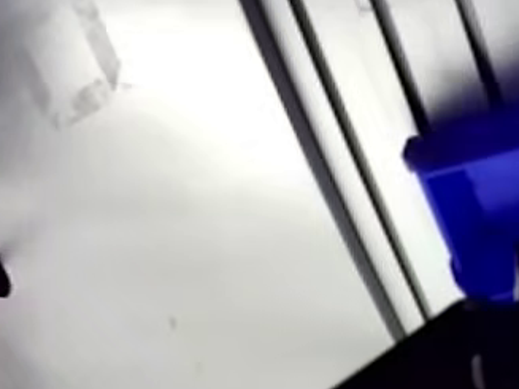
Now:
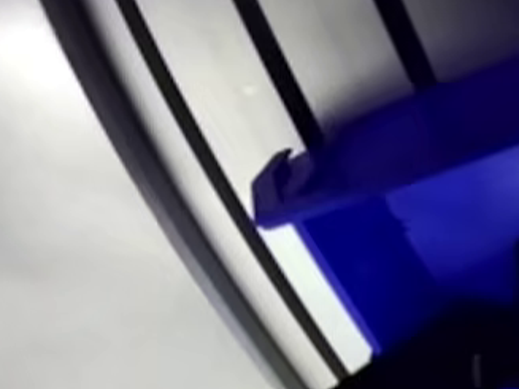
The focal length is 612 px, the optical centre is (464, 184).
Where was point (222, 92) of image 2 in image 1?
[370, 98]
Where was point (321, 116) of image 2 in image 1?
[432, 118]
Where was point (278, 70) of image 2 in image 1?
[407, 88]
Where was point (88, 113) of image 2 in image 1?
[274, 102]
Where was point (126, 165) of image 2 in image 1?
[297, 138]
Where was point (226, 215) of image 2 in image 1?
[356, 174]
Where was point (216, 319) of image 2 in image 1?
[337, 243]
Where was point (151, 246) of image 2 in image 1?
[301, 192]
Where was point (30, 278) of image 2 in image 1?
[185, 213]
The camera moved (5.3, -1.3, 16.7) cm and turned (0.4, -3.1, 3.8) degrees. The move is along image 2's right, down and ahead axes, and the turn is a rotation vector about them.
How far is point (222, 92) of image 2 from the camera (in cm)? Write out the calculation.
Match in image 1: (370, 98)
Lens distortion: too large to triangulate
Depth: about 22.5 cm
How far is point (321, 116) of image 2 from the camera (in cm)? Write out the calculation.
Match in image 1: (432, 118)
Lens distortion: small
With the camera's turn undone = (432, 118) rotated by (-0.4, 3.1, -3.8) degrees = (461, 124)
Shift in x = 461 - 321 = 140 px
Pixels from centre = 461 - 464 = -3 px
Depth = (focal length * move right - pixels from centre * move ahead) / shift = (612 * 5.3 - (-3) * 16.7) / 140 = (3243.6 - (-50.1)) / 140 = 3293.7 / 140 = 23.5 cm
